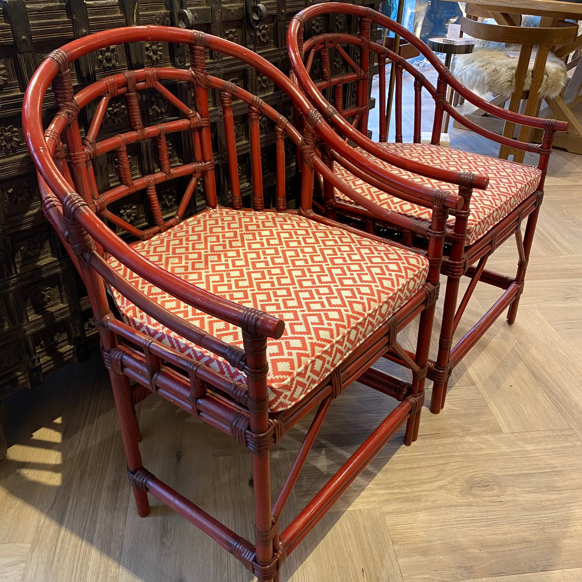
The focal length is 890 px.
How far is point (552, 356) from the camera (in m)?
2.11
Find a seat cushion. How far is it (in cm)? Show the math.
Location: (279, 287)
Edge pixels: (111, 266), (405, 301)
Apparent size = sqrt((405 - 111)^2 + (301 - 266)^2) = 296 px
Actual size ≈ 51.6 cm
Depth = focal length * actual size / apparent size = 890 * 51.6 / 296 = 155.1 cm
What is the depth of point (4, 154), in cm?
153.0
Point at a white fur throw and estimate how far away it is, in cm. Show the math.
Location: (503, 72)
Edge pixels: (454, 68), (566, 78)
Apparent size = sqrt((566 - 454)^2 + (78 - 68)^2) = 112 px
Actual size ≈ 40.8 cm
Depth = focal length * actual size / apparent size = 890 * 40.8 / 112 = 324.2 cm
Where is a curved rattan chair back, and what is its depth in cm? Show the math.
Location: (401, 65)
Edge pixels: (287, 37), (543, 163)
Apparent size = sqrt((543 - 287)^2 + (163 - 37)^2) = 285 px
Actual size ≈ 64.3 cm
Depth = focal length * actual size / apparent size = 890 * 64.3 / 285 = 200.8 cm
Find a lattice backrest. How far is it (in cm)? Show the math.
Location: (161, 133)
Edge pixels: (44, 133), (298, 140)
Apparent size = sqrt((298 - 44)^2 + (140 - 133)^2) = 254 px
Actual size ≈ 47.3 cm
Depth = focal length * actual size / apparent size = 890 * 47.3 / 254 = 165.7 cm
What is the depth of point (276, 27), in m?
1.88
